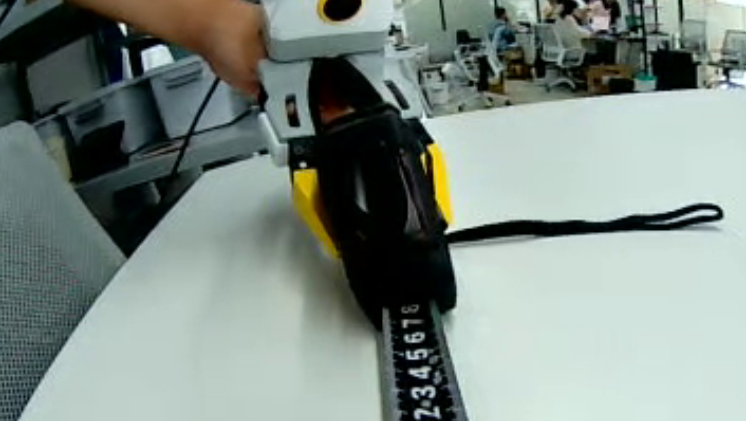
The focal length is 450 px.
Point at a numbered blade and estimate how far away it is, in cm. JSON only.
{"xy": [425, 417], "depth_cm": 12.8}
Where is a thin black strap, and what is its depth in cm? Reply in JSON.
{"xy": [689, 216], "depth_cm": 25.3}
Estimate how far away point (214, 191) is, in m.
0.45
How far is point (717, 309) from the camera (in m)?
0.17
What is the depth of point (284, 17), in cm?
20.2
